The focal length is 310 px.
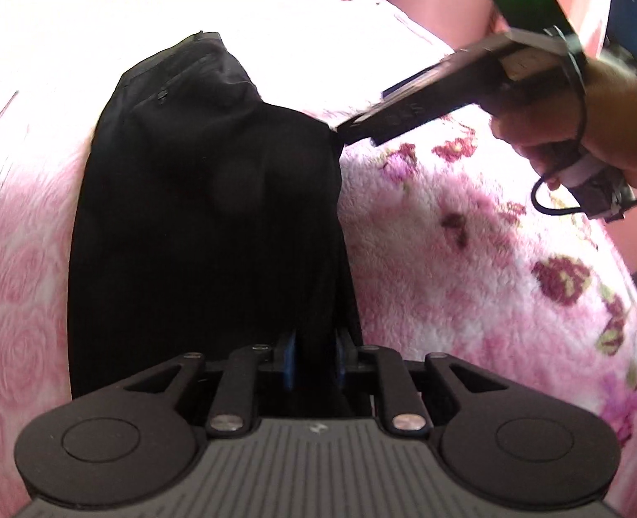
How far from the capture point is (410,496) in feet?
0.132

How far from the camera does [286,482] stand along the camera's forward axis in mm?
45

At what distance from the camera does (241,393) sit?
72 mm

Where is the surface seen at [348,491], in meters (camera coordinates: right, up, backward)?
(0.005, -0.040, -0.043)

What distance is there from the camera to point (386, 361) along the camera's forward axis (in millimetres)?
92

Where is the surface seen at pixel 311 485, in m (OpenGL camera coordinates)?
(-0.001, -0.040, -0.045)

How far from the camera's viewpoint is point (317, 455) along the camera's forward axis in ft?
0.167

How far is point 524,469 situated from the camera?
1.59 inches

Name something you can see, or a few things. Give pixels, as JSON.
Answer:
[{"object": "black trousers", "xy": [200, 225]}]

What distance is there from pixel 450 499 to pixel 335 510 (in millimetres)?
20

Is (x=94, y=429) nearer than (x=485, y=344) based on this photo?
Yes

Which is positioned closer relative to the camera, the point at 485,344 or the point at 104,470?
the point at 104,470

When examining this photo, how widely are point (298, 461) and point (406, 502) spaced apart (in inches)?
0.85

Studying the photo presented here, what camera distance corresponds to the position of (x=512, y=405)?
59 mm

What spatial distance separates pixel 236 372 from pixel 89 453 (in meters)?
0.049

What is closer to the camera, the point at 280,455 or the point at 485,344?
the point at 280,455

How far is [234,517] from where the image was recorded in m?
0.038

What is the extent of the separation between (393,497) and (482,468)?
0.018m
